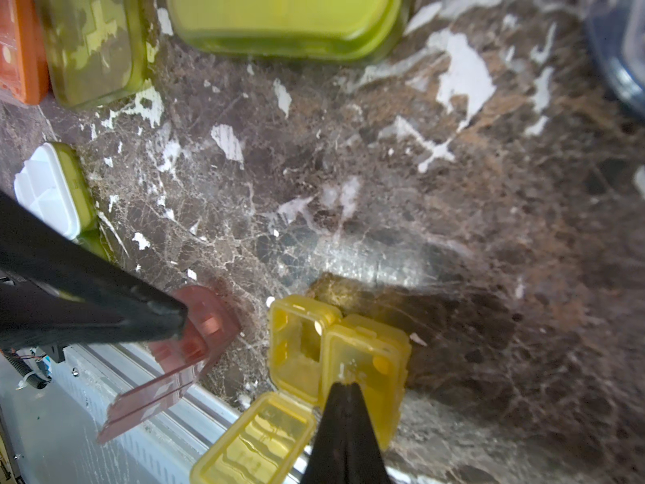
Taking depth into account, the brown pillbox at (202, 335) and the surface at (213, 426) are four inches apart.
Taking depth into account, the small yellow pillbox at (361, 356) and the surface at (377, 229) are two inches apart.
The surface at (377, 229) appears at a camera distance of four inches.
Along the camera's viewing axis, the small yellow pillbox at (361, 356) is four inches out.
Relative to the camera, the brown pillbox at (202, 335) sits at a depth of six inches.
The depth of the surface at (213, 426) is eight inches.
